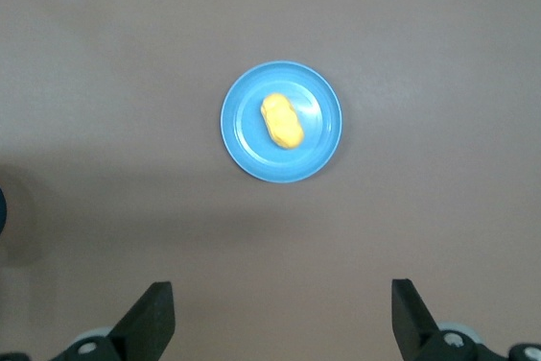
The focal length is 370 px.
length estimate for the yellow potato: 91mm
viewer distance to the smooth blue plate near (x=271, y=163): 621mm
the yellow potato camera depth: 573mm
